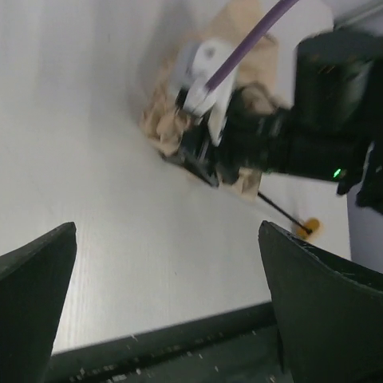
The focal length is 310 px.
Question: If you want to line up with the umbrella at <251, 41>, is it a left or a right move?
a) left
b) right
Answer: b

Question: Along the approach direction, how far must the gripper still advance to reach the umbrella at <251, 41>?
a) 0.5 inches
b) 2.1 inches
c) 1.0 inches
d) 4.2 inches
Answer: d

